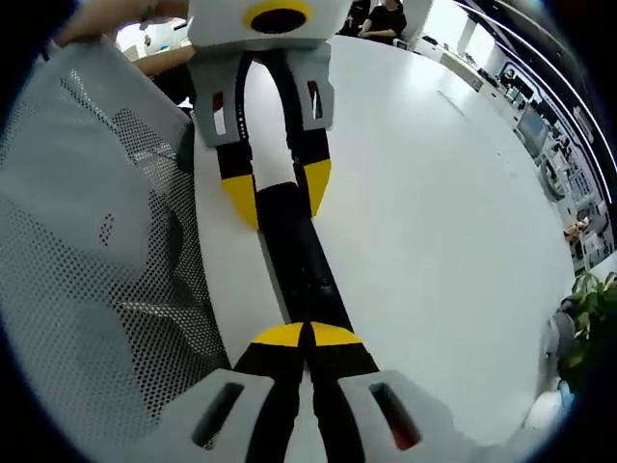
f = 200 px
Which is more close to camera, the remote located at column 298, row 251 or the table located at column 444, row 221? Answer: remote
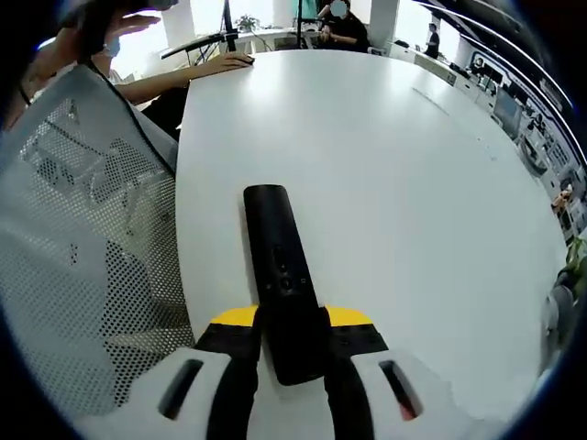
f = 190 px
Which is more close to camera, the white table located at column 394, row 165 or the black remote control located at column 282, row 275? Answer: black remote control
